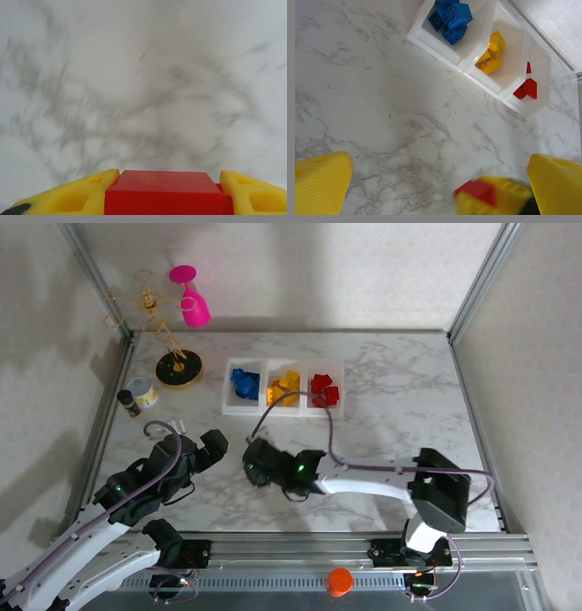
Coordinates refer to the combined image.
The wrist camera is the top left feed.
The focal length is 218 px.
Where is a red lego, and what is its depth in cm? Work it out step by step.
Location: (163, 186)
Endpoints: (105, 200), (223, 200)
Size in pixels = 223 − 105 = 118 px
True size ≈ 3.9 cm
Distance = focal length × true size / size in pixels = 218 × 3.9 / 118 = 7.2 cm
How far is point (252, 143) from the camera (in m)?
0.19
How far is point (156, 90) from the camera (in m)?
0.22
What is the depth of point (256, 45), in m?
0.21
